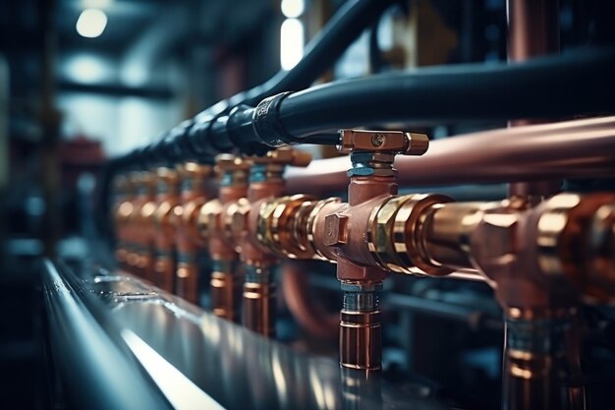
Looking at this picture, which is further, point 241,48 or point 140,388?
point 241,48

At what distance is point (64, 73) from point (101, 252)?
3.08 ft

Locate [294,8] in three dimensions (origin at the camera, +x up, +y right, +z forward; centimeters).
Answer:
(48, -3, 161)

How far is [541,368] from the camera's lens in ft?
0.97

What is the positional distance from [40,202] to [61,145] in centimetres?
27

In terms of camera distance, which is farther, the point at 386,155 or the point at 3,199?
the point at 3,199

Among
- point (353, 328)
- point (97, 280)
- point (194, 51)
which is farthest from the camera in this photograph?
point (194, 51)

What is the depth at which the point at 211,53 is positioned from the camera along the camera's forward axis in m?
2.21

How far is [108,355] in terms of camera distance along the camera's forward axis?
0.43 metres

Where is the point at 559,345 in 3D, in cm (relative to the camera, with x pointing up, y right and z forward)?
(-6, 12, 30)

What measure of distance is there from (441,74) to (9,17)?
192 centimetres

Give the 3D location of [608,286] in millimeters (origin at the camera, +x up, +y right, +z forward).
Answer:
(-32, 119, 259)

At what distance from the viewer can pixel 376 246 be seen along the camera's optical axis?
0.37 meters

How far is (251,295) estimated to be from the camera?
2.00ft

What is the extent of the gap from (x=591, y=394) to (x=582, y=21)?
0.49 m

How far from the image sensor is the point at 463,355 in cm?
101

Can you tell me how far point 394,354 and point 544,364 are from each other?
2.68 ft

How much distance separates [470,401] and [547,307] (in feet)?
0.56

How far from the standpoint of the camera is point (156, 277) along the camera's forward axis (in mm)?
987

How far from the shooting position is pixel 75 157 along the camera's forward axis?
2186mm

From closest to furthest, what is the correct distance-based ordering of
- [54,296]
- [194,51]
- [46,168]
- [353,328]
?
[353,328], [54,296], [46,168], [194,51]

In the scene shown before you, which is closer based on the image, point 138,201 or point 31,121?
point 138,201

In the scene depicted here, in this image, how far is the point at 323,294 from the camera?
1183 millimetres
